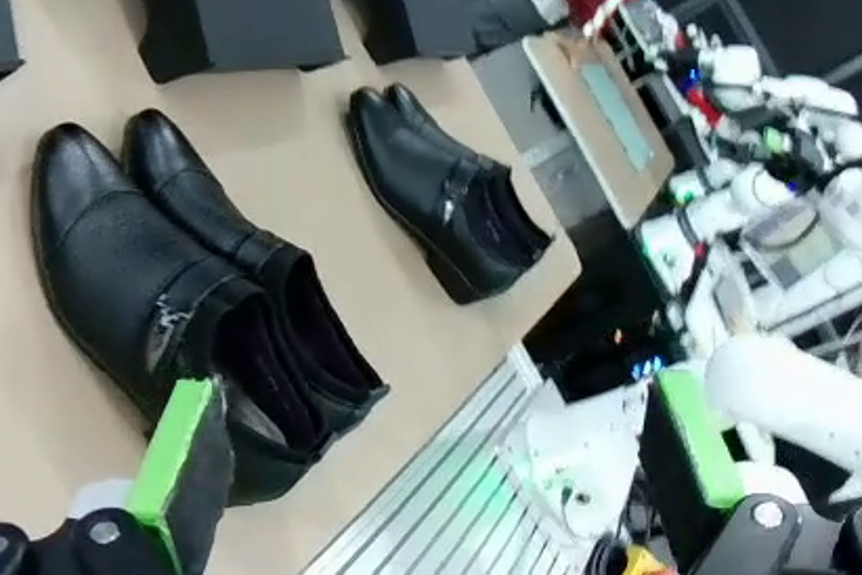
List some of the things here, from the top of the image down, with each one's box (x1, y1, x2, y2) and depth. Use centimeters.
1. black leather shoe: [386, 84, 552, 269]; 83.2 cm
2. black leather shoe: [346, 88, 524, 304]; 78.3 cm
3. black leather shoe: [124, 109, 388, 434]; 50.5 cm
4. black leather shoe: [31, 124, 327, 506]; 40.7 cm

